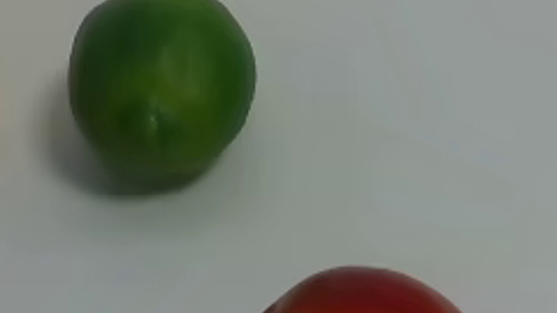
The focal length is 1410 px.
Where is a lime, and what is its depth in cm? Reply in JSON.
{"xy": [163, 75], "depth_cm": 47.7}
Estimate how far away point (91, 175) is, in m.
0.528
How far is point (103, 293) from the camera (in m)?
0.493
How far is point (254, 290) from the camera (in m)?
0.494
